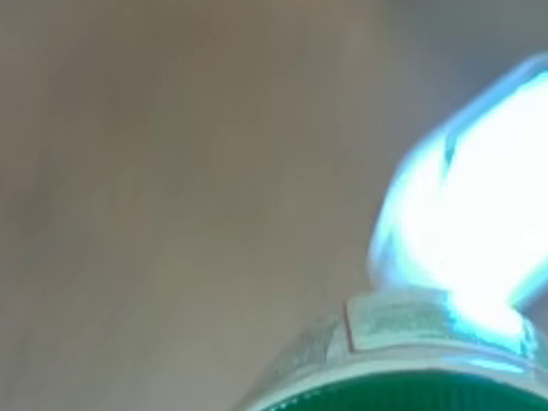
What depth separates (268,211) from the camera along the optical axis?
18.40 inches

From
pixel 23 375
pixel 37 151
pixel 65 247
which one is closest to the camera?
pixel 23 375

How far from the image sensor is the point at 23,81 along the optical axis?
0.524m

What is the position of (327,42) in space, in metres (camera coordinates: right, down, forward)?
(0.041, -0.115, 0.539)

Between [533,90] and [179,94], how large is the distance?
0.231 meters

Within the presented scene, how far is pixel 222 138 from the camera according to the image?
0.497 m

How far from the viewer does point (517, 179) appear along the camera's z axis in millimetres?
384

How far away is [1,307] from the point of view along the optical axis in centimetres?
44.1

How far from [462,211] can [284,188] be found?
12.9 cm

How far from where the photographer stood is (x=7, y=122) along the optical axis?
1.663ft

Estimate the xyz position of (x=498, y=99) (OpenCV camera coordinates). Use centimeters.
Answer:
(12.9, -6.2, 41.6)

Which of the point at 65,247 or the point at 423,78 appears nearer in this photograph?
the point at 65,247

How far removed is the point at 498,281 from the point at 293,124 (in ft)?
0.626

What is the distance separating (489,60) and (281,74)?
14.3 centimetres

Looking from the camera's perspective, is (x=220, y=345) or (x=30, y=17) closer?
(x=220, y=345)

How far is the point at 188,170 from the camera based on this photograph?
48.5cm

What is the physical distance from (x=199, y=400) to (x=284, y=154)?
0.167m

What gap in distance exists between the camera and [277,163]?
48.6 cm

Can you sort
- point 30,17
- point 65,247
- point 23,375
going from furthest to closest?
point 30,17 → point 65,247 → point 23,375

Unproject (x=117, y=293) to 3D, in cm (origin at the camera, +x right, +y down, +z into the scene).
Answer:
(-8.4, 5.0, 44.2)

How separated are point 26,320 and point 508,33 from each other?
1.104 feet

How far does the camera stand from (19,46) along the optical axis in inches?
21.24
